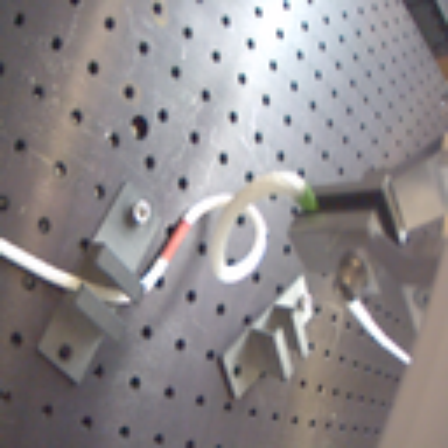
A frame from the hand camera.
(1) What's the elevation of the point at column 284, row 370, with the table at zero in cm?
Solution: 2.9 centimetres
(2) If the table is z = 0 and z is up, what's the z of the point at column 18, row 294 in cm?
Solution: 0.0 centimetres
